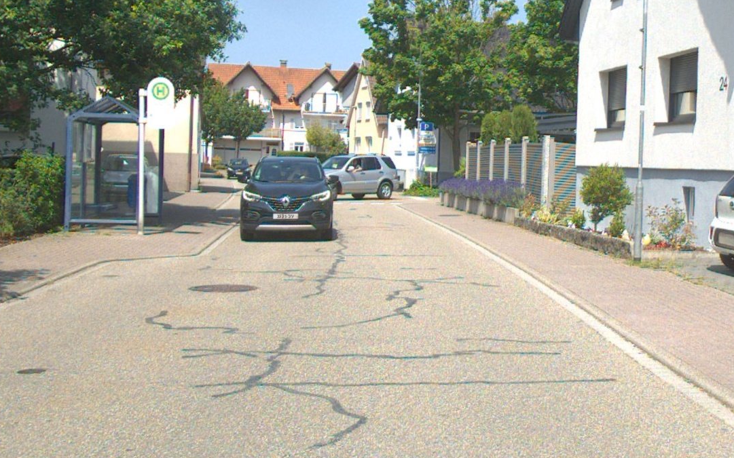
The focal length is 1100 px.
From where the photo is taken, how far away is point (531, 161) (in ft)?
91.3

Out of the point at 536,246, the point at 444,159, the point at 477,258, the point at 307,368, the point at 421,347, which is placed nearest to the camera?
the point at 307,368

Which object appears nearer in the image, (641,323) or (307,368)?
(307,368)

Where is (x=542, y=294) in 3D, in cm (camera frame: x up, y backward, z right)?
(-73, -1266, 204)

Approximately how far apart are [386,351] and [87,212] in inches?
617

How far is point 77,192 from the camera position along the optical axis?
24.8 metres

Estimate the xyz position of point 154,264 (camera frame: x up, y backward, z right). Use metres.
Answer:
(-0.48, -16.45, -3.08)

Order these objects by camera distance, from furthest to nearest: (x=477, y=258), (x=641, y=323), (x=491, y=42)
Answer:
1. (x=491, y=42)
2. (x=477, y=258)
3. (x=641, y=323)

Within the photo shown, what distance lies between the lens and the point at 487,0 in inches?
1998

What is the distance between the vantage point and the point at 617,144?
22457 mm

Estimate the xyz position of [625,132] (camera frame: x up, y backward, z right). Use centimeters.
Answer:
(187, -2203, 529)

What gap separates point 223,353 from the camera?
9.00 metres

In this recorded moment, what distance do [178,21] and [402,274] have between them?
471 inches

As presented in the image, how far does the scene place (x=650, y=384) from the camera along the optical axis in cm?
771

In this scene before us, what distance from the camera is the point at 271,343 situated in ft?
31.0

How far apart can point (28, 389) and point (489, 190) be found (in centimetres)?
2219

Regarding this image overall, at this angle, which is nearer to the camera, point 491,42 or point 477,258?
point 477,258

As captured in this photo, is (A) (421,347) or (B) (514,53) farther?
(B) (514,53)

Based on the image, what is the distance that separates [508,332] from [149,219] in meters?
18.0

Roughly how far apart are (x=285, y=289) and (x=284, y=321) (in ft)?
8.31

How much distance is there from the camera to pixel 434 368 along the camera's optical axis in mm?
8345

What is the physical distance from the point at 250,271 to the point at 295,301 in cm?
316

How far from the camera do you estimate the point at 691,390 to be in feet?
24.4
